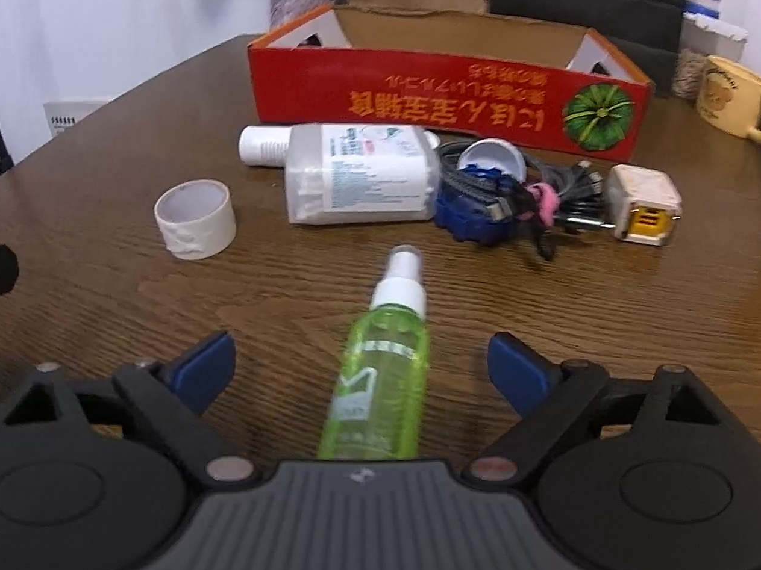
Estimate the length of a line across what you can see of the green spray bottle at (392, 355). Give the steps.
Real span ≈ 3.0 cm
Opposite edges: (344, 349), (428, 361)
Span in the image = √((428 - 344)² + (361 - 349)²) = 85 px
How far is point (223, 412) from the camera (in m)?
0.162
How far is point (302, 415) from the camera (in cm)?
16.2
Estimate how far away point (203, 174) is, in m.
0.313
